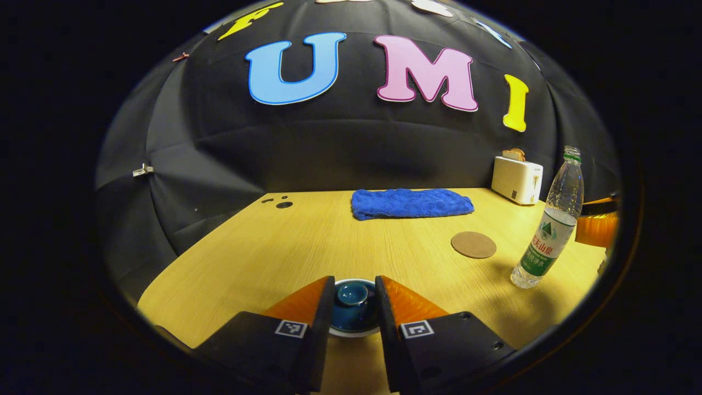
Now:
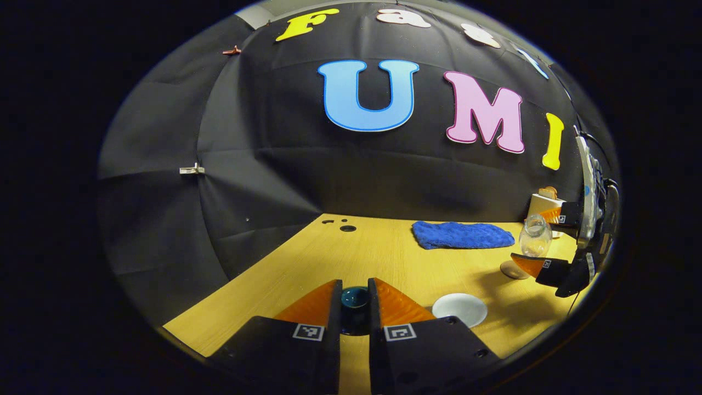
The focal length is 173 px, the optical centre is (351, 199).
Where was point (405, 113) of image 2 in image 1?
[328, 79]
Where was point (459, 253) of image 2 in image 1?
[401, 222]
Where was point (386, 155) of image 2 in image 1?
[313, 125]
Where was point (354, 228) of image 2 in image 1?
[291, 204]
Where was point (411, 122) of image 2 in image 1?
[337, 87]
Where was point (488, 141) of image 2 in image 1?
[430, 99]
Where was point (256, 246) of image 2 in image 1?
hidden
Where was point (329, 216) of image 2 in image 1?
[270, 195]
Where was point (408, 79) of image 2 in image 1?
[333, 48]
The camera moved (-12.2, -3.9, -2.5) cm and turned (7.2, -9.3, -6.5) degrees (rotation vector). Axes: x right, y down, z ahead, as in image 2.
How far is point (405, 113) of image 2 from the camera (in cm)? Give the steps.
Same point in image 1: (328, 79)
Lens distortion: too large to triangulate
Depth by eye ≈ 45.9 cm
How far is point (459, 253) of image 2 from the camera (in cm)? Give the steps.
Same point in image 1: (401, 222)
Lens distortion: too large to triangulate
Depth by eye ≈ 37.8 cm
